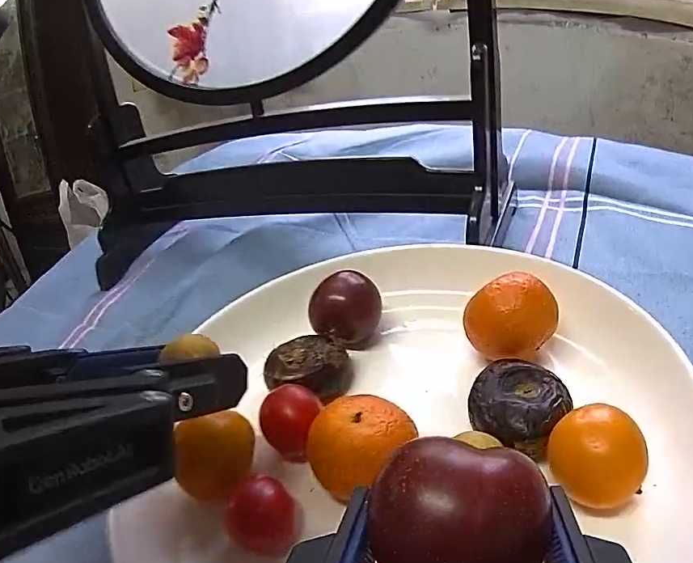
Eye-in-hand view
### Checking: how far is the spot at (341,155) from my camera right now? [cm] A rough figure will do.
It's 53cm away.

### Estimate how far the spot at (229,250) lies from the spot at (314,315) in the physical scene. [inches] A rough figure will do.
About 7in.

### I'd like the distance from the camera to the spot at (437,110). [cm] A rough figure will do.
Close to 31cm.

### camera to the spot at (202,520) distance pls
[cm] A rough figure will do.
Depth: 19cm.

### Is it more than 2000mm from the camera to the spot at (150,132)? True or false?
false

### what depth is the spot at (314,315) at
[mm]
Estimated at 264mm.

